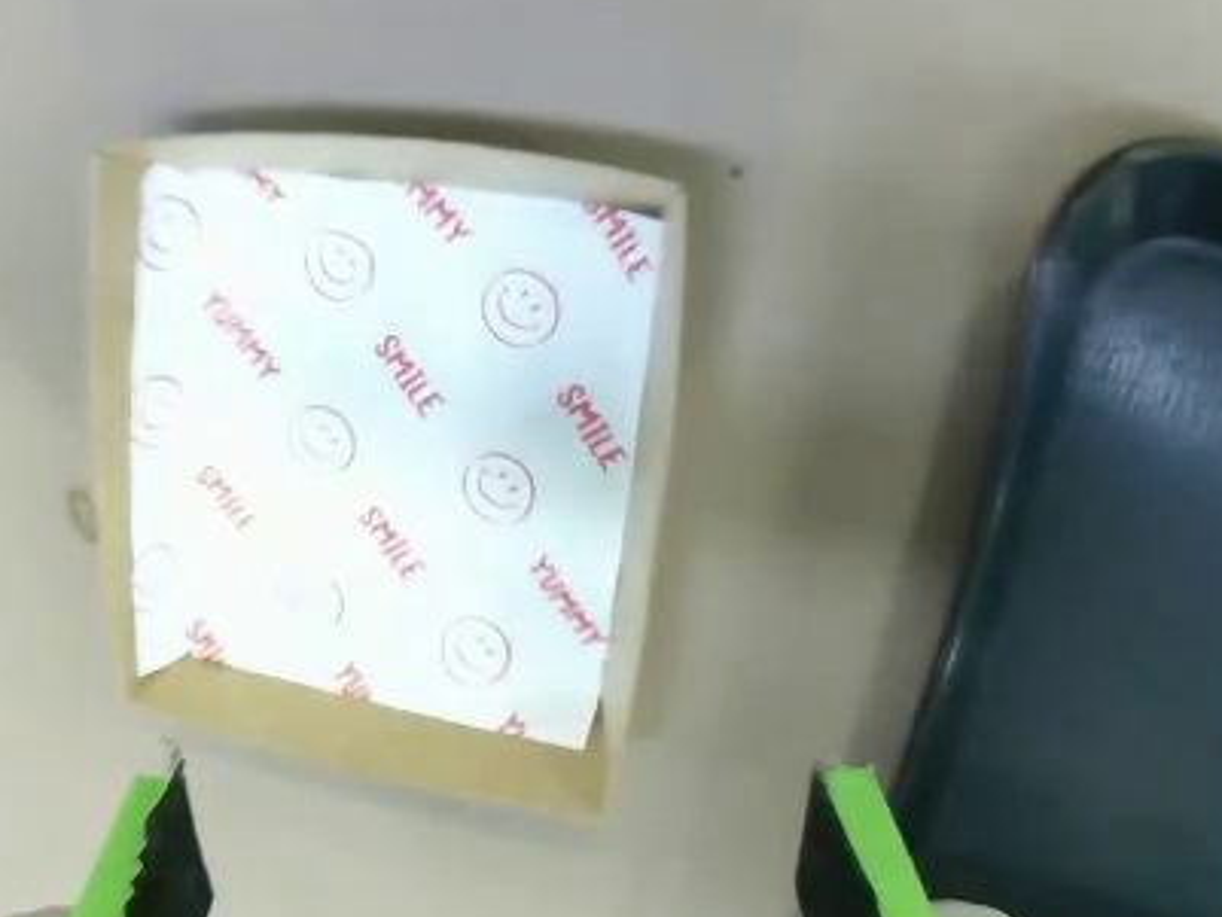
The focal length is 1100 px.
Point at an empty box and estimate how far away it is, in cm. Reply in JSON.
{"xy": [379, 452], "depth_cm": 26.6}
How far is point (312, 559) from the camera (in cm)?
28.1
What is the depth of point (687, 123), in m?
0.221
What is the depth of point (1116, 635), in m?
0.221
